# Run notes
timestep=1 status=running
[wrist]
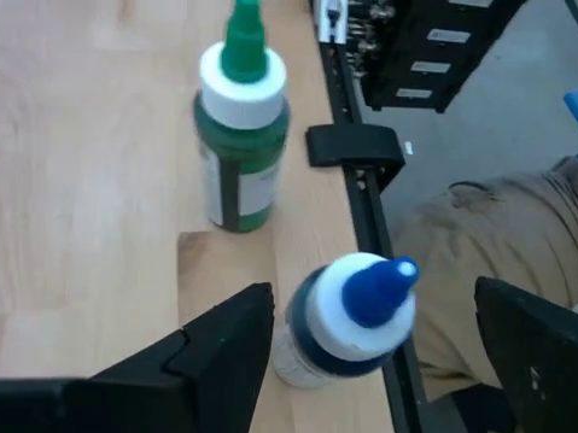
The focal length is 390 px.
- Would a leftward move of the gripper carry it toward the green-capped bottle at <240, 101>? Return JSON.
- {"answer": true}
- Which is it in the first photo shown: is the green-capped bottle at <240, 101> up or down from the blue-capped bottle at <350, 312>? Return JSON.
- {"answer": "up"}
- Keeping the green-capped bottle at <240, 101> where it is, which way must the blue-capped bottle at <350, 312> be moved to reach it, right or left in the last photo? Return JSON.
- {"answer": "left"}
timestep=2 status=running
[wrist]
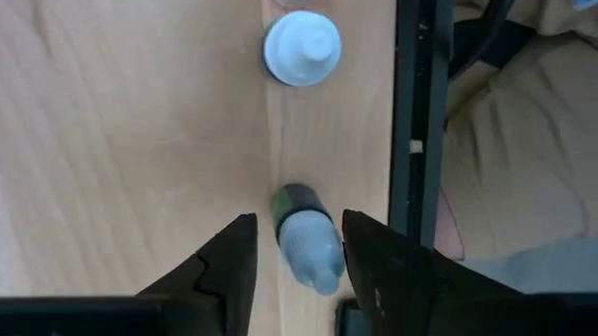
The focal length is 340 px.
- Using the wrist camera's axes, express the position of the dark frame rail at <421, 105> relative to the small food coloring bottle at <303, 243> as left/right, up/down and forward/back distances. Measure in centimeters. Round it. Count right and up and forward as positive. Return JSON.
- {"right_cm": 4, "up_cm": 4, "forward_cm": 2}
